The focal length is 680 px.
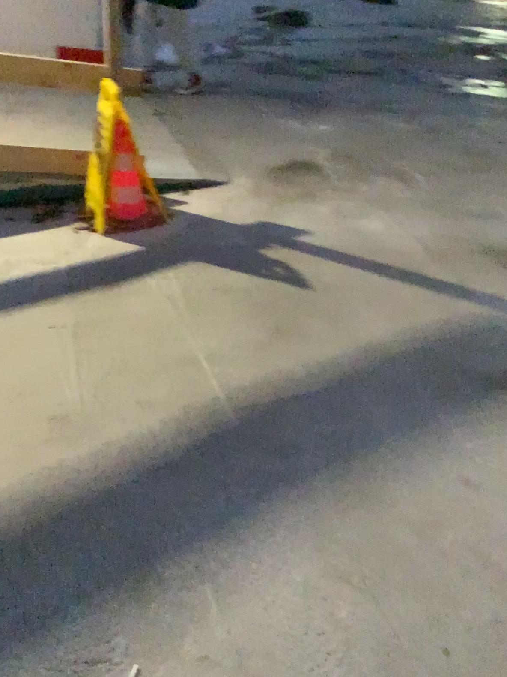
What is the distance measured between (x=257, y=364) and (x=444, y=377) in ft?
2.10

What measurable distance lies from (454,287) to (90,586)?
1947 mm

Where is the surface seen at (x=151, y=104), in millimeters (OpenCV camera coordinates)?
(-743, -1714, 5012)

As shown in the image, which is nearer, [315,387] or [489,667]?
[489,667]

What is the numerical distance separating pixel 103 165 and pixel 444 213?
5.74 feet

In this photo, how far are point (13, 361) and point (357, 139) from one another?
3.08 metres

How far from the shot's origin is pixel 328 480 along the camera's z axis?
73.7 inches

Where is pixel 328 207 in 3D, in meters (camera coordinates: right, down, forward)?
(0.39, -0.69, 3.56)

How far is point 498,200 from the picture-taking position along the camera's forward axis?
12.3 ft

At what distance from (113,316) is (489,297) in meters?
1.54

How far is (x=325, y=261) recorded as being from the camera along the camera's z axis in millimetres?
3013

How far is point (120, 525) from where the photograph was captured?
5.73ft

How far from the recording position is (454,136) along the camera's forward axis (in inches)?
188

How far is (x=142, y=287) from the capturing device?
9.16 ft

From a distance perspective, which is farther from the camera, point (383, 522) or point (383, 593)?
point (383, 522)

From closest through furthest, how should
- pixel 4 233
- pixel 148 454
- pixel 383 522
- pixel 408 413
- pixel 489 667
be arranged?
pixel 489 667
pixel 383 522
pixel 148 454
pixel 408 413
pixel 4 233

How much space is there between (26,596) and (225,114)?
13.3ft

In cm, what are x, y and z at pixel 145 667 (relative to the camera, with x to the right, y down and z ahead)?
(-23, 69, 142)

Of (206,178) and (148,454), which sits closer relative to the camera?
(148,454)

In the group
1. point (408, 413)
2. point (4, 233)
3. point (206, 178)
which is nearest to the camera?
point (408, 413)

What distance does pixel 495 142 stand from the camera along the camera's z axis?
4665 mm

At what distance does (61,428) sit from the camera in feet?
6.74

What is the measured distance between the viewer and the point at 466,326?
103 inches
